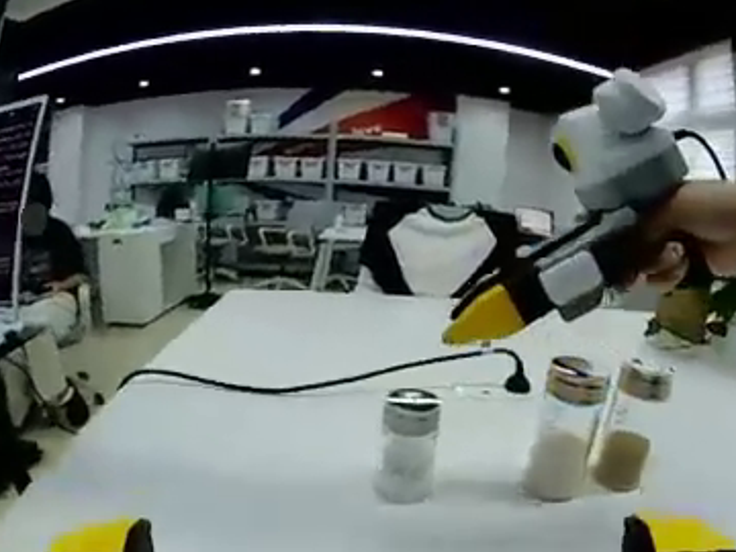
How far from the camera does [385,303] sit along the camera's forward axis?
3.415 ft

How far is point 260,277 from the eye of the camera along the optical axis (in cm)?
469.2

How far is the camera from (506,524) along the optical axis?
289 mm

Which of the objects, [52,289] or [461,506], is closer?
[461,506]

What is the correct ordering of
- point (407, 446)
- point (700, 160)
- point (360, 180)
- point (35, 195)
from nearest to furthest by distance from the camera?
point (407, 446) → point (35, 195) → point (700, 160) → point (360, 180)

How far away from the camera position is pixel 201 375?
0.55m

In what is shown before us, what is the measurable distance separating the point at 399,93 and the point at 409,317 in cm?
481.9

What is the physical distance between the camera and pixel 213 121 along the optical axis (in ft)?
16.83

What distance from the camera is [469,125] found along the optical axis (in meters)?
5.03

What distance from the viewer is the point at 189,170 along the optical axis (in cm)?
355.8

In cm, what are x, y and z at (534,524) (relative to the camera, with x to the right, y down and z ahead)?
(13.5, 19.8, 28.6)

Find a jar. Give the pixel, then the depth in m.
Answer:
(565, 430), 0.309 m

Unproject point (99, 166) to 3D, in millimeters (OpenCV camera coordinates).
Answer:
(-3727, -1641, 5028)

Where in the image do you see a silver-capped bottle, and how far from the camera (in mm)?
[407, 444], 308 mm

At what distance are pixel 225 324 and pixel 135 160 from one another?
17.728ft

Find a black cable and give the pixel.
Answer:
[317, 385]

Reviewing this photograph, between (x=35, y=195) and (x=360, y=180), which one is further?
(x=360, y=180)

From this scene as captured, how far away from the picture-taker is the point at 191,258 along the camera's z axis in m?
3.94

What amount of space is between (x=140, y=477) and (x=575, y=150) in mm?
422

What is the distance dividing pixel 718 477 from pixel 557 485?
22.9 cm
